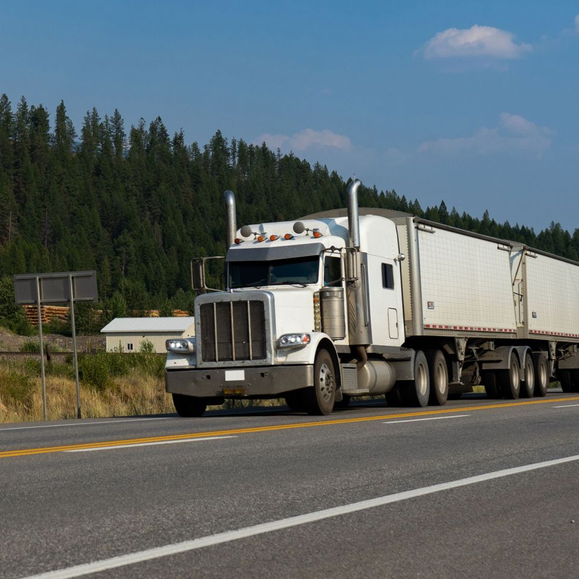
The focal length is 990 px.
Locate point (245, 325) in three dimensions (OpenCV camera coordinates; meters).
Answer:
(-0.71, 0.59, 16.22)

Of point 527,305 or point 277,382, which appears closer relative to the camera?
point 277,382

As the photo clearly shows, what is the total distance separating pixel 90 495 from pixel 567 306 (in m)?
24.6

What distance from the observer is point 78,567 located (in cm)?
482

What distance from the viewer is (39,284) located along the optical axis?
68.7 feet

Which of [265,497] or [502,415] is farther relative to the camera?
[502,415]

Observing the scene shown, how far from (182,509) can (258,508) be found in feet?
1.60

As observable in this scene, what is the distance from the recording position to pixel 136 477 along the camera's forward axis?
26.0 ft

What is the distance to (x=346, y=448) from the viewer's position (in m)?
10.1

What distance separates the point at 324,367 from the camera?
16.2m

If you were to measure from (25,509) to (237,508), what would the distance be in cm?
140

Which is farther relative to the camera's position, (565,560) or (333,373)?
(333,373)

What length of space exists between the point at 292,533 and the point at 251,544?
38cm

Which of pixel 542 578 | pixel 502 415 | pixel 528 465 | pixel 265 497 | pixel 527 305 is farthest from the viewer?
pixel 527 305

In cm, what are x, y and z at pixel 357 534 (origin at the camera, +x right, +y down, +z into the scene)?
(39, 138, 561)

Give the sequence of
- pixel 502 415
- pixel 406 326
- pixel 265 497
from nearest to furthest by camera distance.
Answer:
pixel 265 497
pixel 502 415
pixel 406 326

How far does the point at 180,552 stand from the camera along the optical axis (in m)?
5.11

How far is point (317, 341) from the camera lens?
15984mm

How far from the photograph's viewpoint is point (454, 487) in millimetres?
7359

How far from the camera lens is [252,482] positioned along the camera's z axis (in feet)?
25.0

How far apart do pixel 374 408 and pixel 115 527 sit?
46.5 ft

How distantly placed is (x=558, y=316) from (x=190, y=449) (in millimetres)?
20506

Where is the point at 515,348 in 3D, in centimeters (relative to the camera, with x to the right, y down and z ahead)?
(566, 148, 2480)
